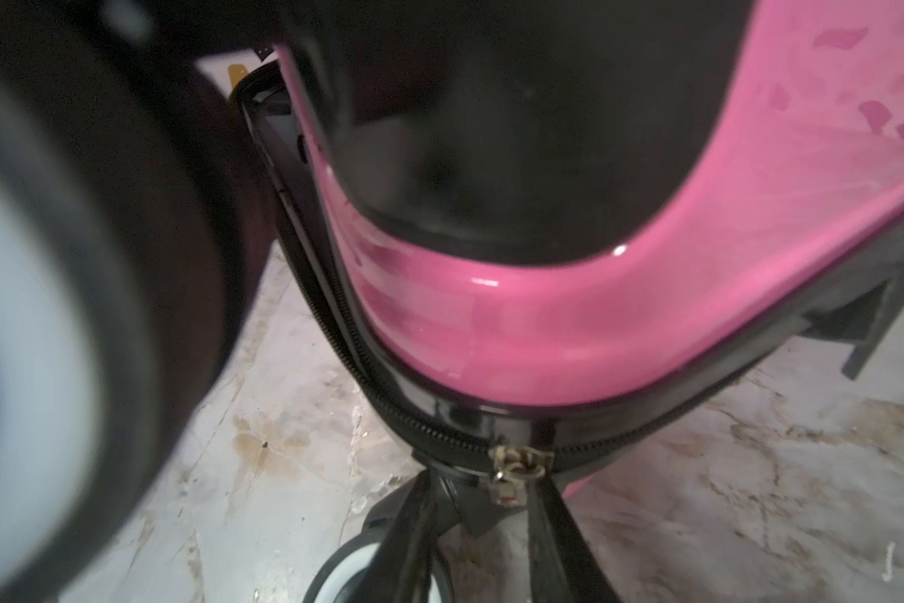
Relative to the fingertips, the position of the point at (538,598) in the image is lower.
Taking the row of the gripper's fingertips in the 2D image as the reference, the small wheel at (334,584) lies below it.
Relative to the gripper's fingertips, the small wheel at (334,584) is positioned 0.062 meters to the left, 0.081 meters down and 0.017 meters forward.
